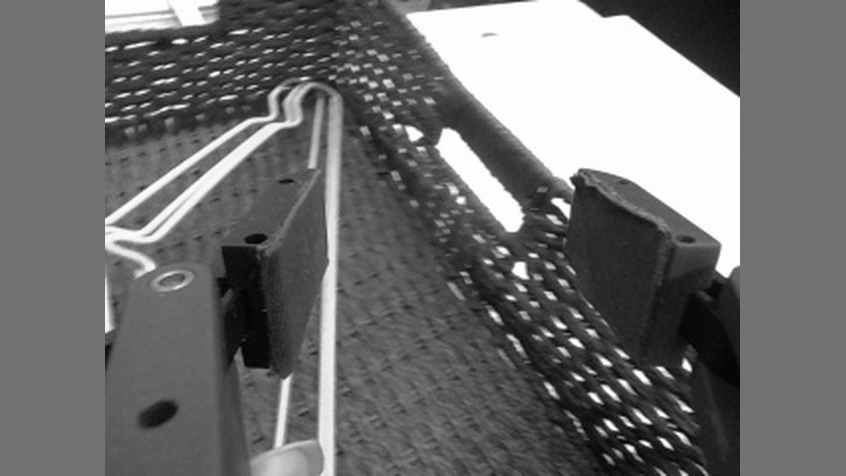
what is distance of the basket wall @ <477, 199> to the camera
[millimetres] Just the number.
259
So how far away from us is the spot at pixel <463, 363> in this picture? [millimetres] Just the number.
256
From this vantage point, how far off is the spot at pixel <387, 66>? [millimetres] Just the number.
290
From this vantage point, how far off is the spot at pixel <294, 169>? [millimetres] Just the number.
316
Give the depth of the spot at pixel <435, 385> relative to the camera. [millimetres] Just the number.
244
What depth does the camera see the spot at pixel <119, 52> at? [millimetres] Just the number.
267
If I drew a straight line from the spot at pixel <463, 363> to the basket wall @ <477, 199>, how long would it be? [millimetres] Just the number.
99
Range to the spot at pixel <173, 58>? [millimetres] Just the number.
288
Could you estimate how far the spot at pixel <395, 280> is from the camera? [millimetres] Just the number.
280
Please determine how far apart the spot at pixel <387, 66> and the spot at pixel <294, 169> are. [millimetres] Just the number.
100
